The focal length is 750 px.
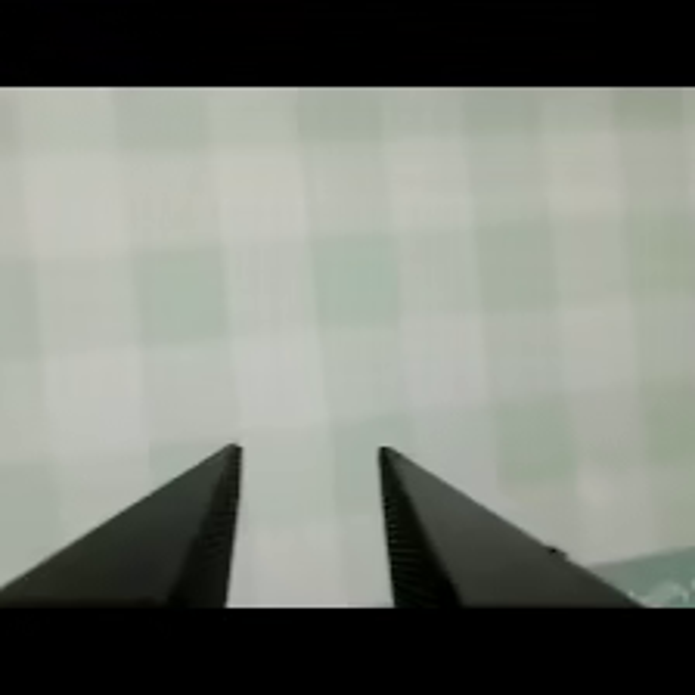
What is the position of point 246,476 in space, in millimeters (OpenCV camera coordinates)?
(-33, 50, 321)

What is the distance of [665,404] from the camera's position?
1.185ft

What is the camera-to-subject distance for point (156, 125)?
0.316 metres

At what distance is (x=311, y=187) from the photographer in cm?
33.0

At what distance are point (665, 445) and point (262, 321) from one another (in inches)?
8.02

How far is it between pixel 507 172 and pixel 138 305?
18.0cm

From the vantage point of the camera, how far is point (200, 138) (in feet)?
1.048

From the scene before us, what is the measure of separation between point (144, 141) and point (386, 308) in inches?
4.99

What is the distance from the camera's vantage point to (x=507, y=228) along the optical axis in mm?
348

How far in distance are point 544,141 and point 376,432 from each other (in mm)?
159

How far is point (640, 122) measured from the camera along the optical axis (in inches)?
14.29

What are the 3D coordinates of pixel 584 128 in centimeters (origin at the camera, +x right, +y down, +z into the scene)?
(12.5, -11.1, 35.7)

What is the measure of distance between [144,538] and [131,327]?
0.242 meters

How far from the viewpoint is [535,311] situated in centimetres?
35.0

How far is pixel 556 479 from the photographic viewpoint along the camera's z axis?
34.9 cm

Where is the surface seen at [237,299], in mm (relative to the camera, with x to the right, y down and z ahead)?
(-37, -26, 323)

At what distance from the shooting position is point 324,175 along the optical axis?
0.331 m
